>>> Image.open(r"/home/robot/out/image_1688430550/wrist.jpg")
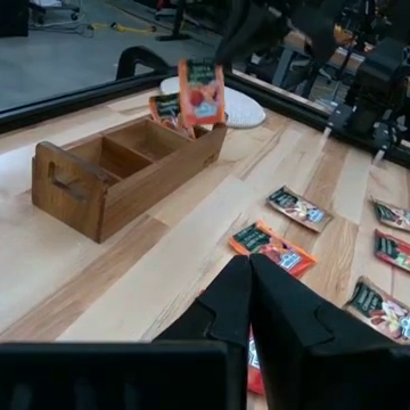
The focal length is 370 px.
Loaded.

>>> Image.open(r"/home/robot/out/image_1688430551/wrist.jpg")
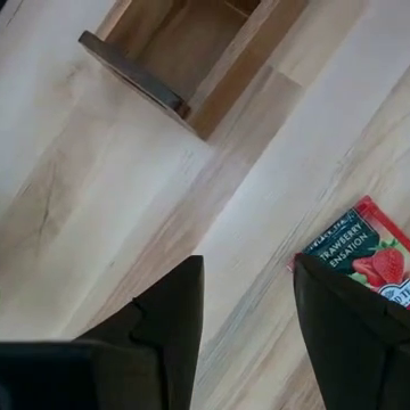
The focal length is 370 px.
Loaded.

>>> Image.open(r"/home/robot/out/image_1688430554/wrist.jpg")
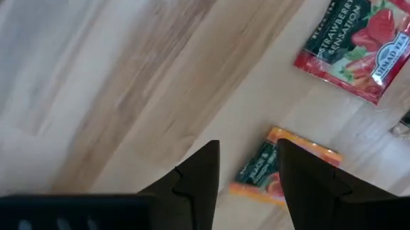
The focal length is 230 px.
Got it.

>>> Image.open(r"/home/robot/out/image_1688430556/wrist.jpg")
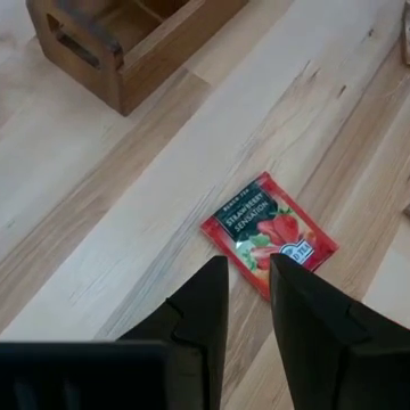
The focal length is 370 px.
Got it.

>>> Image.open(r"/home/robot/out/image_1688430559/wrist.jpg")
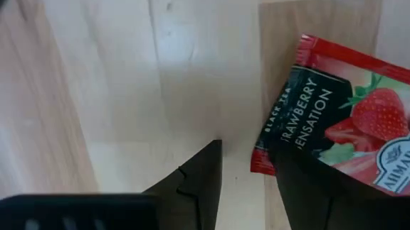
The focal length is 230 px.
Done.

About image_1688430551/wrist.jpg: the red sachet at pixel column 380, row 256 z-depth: 22 cm.
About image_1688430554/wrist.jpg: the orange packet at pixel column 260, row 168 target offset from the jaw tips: 2 cm right, then 5 cm down, then 6 cm forward.
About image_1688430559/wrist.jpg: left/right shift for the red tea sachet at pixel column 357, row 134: 4 cm right.
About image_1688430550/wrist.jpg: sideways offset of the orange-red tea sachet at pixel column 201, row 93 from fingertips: 3 cm left.
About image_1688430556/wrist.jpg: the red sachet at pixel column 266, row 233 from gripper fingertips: 15 cm.
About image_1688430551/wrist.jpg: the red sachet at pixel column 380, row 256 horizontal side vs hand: Right.
